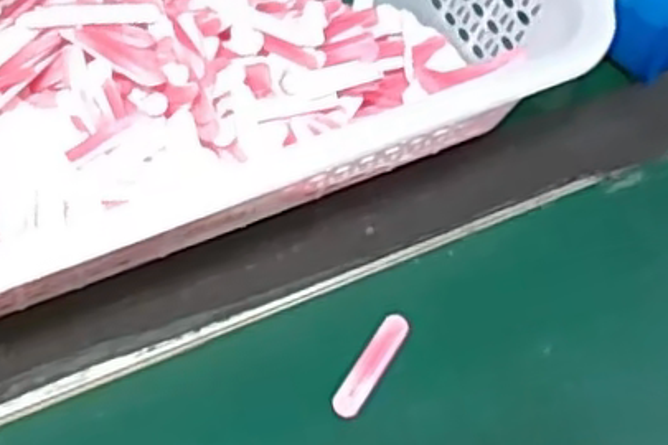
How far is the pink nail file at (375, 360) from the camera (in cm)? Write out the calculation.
Edges: (402, 315), (338, 417)
Physical size ~ 5.0 cm
Size in pixels = sqrt((402 - 338)**2 + (417 - 315)**2) = 120 px
Focal length ~ 970 px
Depth = focal length * physical size / size in pixels = 970 * 5.0 / 120 = 40.4 cm
